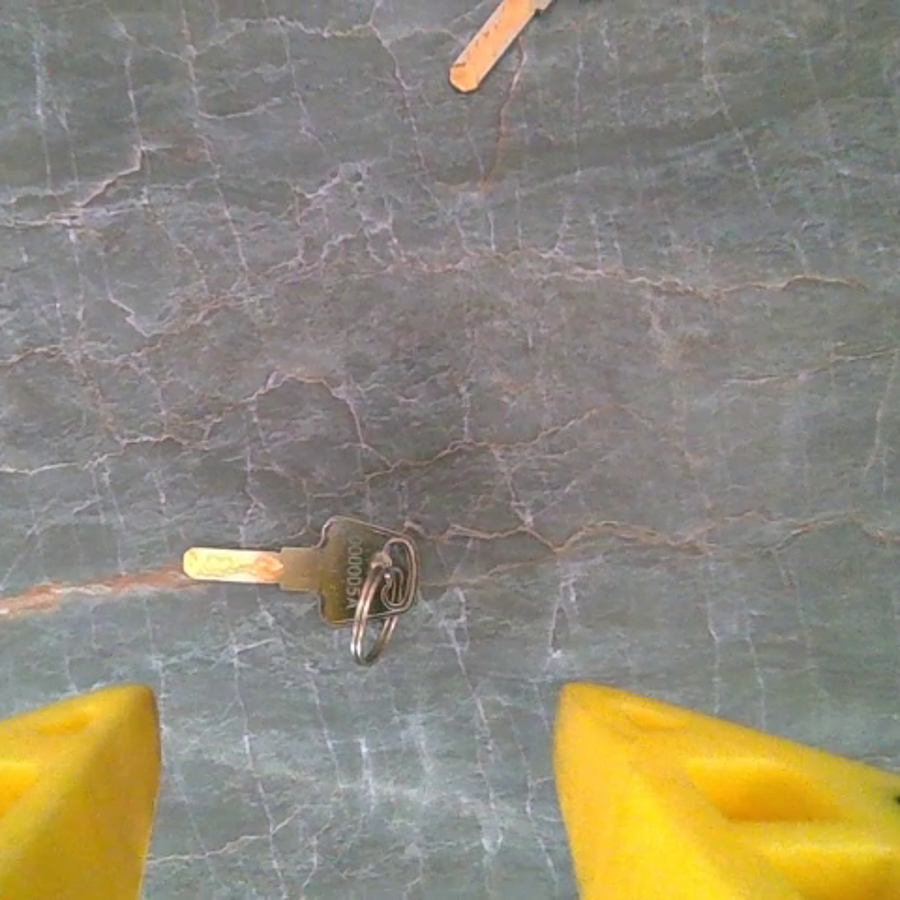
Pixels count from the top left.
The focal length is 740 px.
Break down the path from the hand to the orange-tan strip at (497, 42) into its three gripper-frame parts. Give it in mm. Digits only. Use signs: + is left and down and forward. (-30, -82, 109)
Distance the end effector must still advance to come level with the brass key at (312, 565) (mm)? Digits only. 67
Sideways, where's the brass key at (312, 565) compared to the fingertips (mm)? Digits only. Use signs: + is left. 10
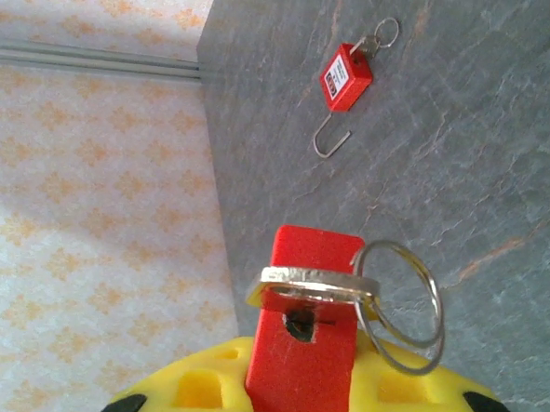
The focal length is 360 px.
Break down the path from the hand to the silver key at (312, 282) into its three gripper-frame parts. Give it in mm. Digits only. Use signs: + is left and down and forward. (-1, -35, -17)
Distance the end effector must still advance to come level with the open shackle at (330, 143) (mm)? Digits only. 299
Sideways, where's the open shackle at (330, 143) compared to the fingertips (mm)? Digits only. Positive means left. -29
